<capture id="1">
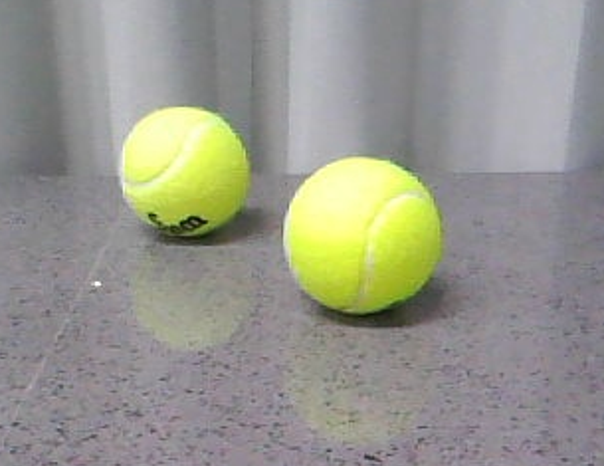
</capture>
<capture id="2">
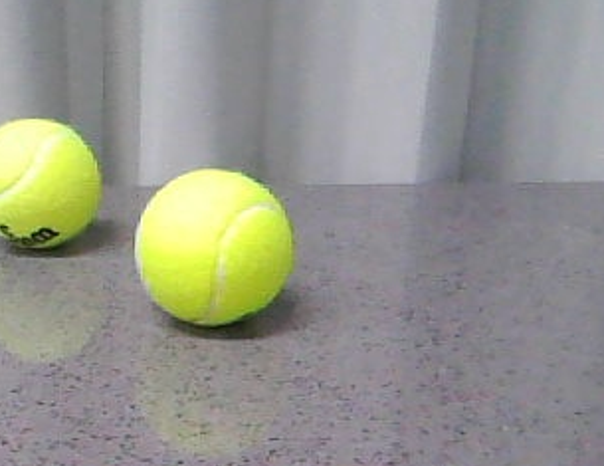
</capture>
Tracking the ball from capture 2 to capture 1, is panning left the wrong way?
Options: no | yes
yes
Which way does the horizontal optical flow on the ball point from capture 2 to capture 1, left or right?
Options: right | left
right
